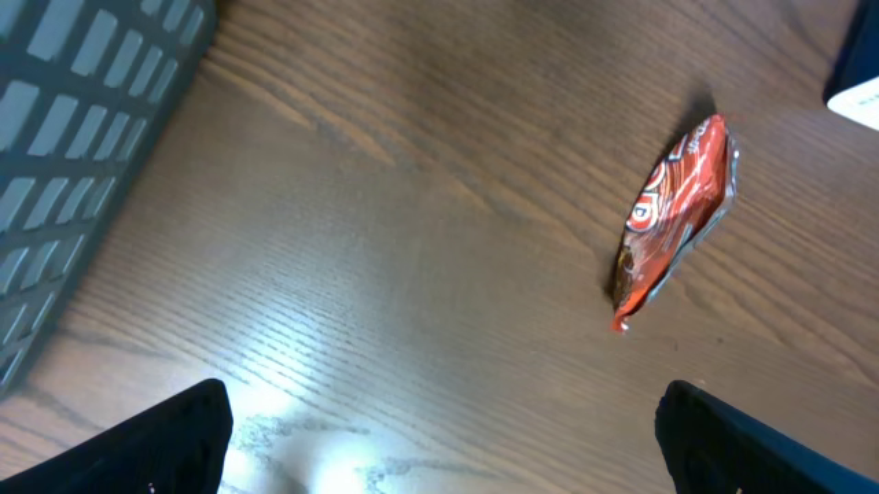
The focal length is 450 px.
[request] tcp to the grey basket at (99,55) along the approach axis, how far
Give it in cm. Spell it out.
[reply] thirteen centimetres
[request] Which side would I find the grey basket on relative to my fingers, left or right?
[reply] left
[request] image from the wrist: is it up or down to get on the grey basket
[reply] up
